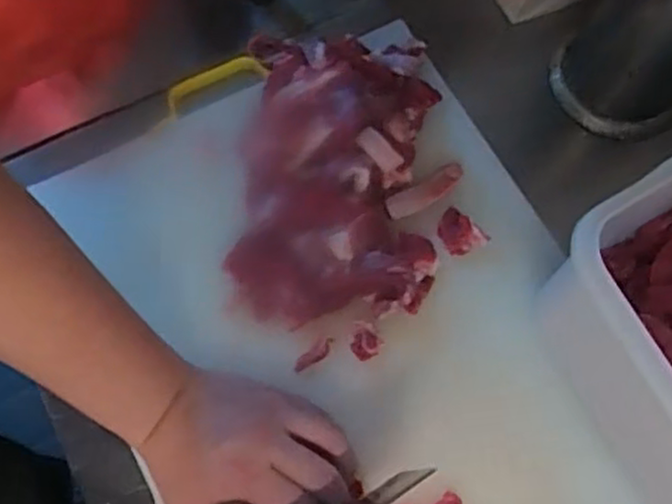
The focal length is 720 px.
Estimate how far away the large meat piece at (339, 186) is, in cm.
54.3
